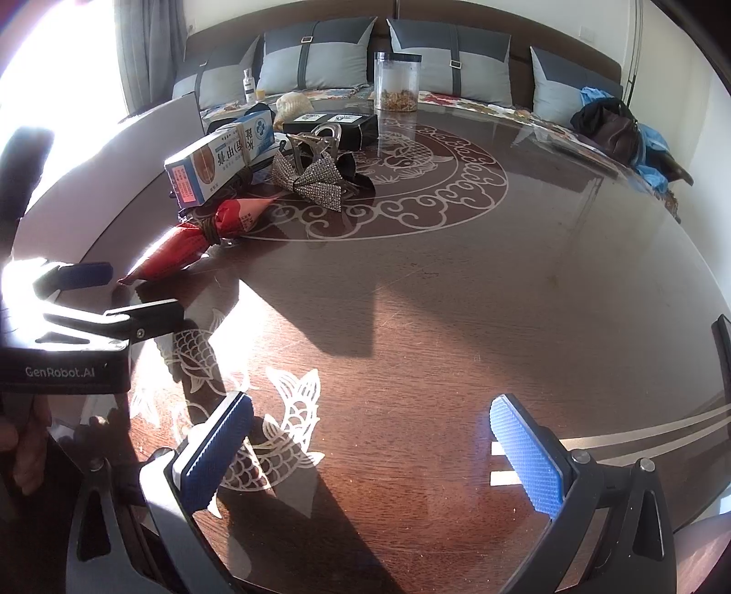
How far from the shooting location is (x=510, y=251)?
0.18 metres

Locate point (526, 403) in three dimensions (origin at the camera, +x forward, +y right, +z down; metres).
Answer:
(0.114, 0.074, 0.043)

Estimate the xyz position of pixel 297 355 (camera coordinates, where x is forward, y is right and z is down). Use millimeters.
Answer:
(130, -35, 20)

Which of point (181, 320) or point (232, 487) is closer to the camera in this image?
point (232, 487)

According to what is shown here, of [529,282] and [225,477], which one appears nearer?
[225,477]

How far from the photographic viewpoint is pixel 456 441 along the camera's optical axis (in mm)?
106

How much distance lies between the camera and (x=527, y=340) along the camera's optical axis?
0.14m

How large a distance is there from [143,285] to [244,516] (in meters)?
0.17

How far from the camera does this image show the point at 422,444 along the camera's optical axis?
0.11m

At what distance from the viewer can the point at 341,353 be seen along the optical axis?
0.431 ft

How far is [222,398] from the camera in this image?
11.5 centimetres

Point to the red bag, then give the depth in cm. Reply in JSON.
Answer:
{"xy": [192, 242], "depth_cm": 15.8}

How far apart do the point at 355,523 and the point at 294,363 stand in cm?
7.7

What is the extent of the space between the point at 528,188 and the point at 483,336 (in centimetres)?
20.7

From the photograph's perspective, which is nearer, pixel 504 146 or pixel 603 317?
pixel 603 317

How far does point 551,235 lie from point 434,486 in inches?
8.20

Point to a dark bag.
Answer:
[612, 128]

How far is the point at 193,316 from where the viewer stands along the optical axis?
5.65 inches

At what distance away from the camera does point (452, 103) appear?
2.629 ft
